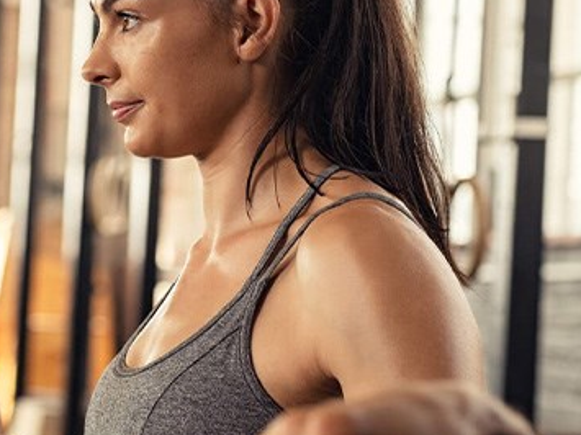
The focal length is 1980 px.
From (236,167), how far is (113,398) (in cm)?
23

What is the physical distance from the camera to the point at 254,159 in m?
1.70

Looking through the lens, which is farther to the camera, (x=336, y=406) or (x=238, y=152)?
(x=238, y=152)

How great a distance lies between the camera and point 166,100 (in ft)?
5.56

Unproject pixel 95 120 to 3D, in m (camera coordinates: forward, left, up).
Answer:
(7.58, 0.74, 0.37)

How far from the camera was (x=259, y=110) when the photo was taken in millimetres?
1728

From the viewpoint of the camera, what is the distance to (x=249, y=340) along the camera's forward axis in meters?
1.56

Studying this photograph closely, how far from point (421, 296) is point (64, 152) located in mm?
11753

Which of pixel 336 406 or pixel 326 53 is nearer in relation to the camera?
pixel 336 406

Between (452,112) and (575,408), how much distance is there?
373 cm

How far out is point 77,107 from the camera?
765 centimetres

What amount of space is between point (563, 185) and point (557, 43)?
596 millimetres

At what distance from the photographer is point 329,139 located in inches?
67.3

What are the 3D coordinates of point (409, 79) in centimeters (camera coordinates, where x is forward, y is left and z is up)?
(177, -11, 12)

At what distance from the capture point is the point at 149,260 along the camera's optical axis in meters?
6.58

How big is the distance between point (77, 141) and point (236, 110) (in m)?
5.92

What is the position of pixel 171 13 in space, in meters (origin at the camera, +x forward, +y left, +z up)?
(1.69, 0.10, 0.17)

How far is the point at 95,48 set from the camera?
5.59ft

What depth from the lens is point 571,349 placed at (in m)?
8.14

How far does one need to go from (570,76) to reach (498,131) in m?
3.99

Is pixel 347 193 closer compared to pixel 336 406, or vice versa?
pixel 336 406
